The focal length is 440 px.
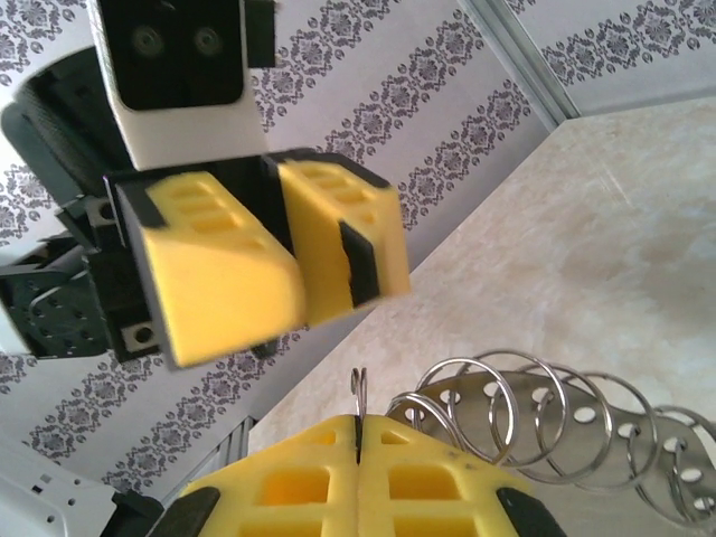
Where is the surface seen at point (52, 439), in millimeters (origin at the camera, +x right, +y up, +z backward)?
(-490, -266, -697)

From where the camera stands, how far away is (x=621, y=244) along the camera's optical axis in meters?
0.398

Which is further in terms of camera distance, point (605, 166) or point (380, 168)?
point (380, 168)

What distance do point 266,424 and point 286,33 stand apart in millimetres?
581

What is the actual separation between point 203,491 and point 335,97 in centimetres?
67.2

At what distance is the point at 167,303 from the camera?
0.098 metres

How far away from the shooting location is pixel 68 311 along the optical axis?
0.754ft

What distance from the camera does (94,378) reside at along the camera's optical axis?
68.6 centimetres

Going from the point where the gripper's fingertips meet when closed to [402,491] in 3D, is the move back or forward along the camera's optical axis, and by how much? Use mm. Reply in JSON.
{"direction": "back", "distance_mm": 23}

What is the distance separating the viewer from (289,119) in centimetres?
66.0

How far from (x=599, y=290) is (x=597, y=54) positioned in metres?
0.394

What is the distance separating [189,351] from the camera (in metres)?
0.100

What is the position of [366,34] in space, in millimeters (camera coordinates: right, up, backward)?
(12, 357, -653)

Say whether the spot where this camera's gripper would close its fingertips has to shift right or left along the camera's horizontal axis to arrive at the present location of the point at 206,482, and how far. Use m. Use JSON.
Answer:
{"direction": "left", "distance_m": 0.023}

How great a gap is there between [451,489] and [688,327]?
0.307 metres

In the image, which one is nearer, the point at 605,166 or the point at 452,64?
the point at 605,166

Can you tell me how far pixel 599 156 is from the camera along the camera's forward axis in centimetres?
53.8

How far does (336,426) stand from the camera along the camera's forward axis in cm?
8.4

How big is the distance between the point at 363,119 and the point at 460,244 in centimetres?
24.5

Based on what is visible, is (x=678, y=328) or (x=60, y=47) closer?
(x=678, y=328)

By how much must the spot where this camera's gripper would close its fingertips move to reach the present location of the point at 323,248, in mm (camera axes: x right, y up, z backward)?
(-11, 42, -35)

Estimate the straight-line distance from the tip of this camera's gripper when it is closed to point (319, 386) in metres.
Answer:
0.564

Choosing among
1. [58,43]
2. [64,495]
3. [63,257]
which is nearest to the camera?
[63,257]

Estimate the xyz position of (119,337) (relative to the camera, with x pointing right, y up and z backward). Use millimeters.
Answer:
(-83, -22, -152)

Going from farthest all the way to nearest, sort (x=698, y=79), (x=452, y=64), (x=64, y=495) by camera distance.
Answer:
(x=452, y=64) → (x=698, y=79) → (x=64, y=495)

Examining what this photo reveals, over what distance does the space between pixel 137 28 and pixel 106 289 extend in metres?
0.082

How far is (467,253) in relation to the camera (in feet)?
1.985
